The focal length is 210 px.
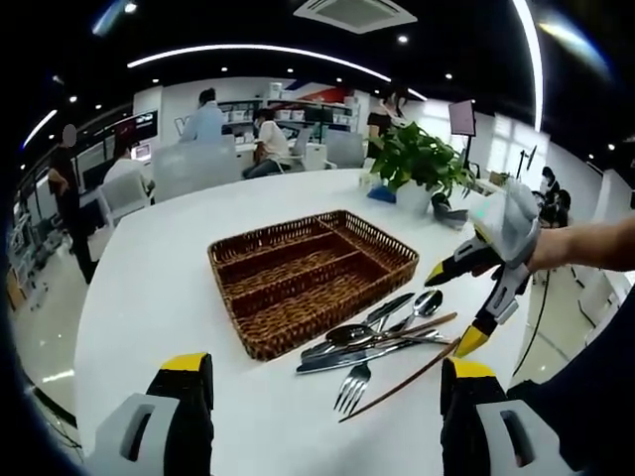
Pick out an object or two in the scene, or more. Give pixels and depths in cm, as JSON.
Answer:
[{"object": "white table", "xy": [179, 327], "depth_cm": 25.5}, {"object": "empty wicker tray", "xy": [310, 278], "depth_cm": 34.3}]

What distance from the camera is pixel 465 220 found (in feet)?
2.00

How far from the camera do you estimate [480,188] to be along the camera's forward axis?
8.061 feet

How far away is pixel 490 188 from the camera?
7.290 ft

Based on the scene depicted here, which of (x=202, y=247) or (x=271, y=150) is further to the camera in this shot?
(x=271, y=150)

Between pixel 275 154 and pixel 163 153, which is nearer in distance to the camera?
pixel 163 153

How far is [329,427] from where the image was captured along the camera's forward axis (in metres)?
0.17

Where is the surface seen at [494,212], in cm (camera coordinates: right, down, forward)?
(16.4, -4.2, 15.6)

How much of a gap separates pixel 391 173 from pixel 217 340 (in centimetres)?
67.0

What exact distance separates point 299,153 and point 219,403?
2359 mm

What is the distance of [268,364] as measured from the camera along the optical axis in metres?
0.24

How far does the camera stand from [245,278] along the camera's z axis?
0.36 meters

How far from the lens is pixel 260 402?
19.3cm

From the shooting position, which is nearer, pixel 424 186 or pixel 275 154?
pixel 424 186

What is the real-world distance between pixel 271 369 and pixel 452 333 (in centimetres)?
28.9

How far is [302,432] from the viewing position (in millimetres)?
168

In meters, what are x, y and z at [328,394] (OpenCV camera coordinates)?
(0.000, 0.166, 0.212)

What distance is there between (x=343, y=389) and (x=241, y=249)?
0.33m
